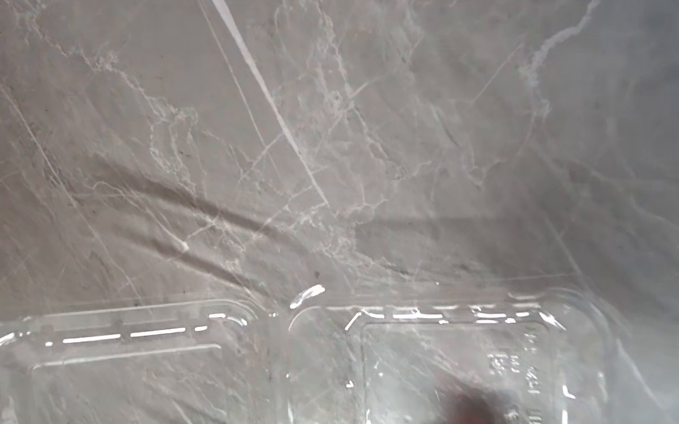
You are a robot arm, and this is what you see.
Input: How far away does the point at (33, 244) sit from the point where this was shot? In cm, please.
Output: 24.3 centimetres from the camera.
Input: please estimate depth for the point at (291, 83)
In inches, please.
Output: I'd estimate 7.1 inches.
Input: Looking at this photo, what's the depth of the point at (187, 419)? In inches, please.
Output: Depth: 8.0 inches.
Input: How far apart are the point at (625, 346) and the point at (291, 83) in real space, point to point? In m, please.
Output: Estimated: 0.150 metres.
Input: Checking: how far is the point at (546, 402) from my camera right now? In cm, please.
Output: Estimated at 14.0 centimetres.
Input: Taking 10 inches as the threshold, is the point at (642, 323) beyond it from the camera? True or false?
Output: false
